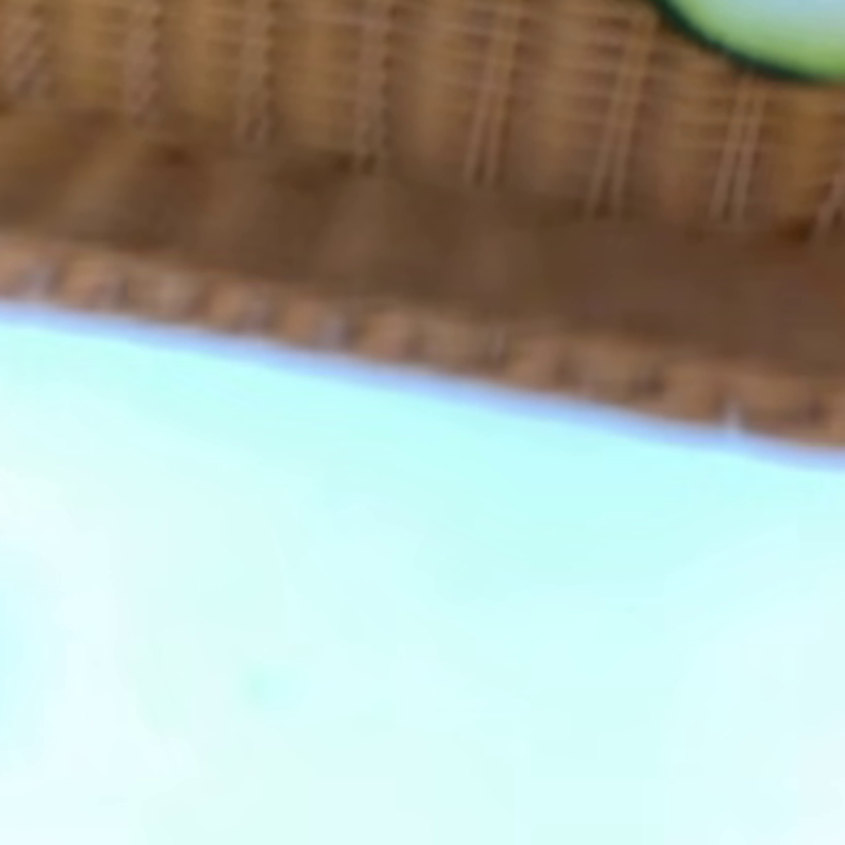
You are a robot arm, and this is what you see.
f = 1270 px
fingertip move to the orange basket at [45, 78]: left by 3.0 inches, up by 0.7 inches, forward by 7.4 inches
